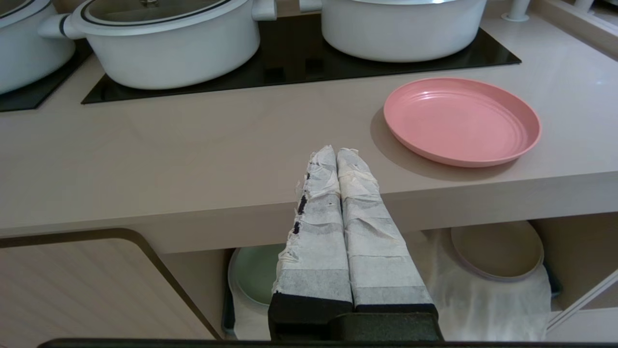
1. How much distance separates the camera from the surface at (30, 279) (inches)?
17.4 in
2. How much distance separates the camera from the beige plate at (497, 249) (inches)?
29.6 in
3. How much distance separates the camera from the green plate at (258, 272) (inches)?
30.3 in
